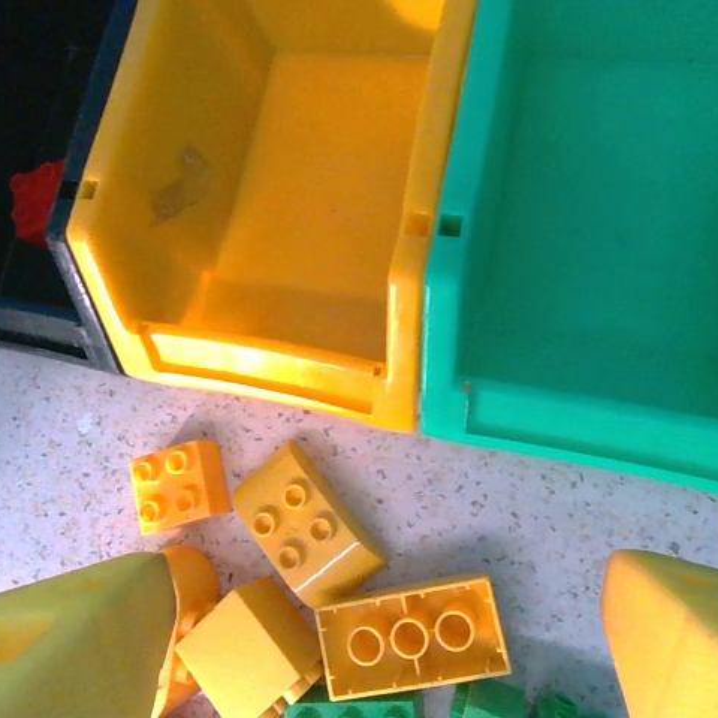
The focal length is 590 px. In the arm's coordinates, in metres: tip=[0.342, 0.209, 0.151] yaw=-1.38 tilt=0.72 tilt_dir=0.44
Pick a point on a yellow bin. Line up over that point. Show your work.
Yellow bin: pixel (398, 314)
Going straight down, the gripper lands at: (463, 536)
Offset right in the picture ≈ -0.010 m
Offset up in the picture ≈ 0.067 m
Picture right, in the arm's axes = (cos(yaw), sin(yaw)) = (cos(-1.38), sin(-1.38)) = (0.190, -0.982)
Picture up, in the arm's axes = (-sin(yaw), cos(yaw)) = (0.982, 0.190)
Move = offset right * picture right + offset up * picture up = -0.010 * (0.190, -0.982) + 0.067 * (0.982, 0.190) = (0.064, 0.023) m
Goal = tip + move = (0.342, 0.209) + (0.064, 0.023) = (0.406, 0.232) m
Length of the move = sqrt(0.064^2 + 0.023^2) = 0.068 m
Already lined up (within 0.02 m)? 0.068 >= 0.02, so no
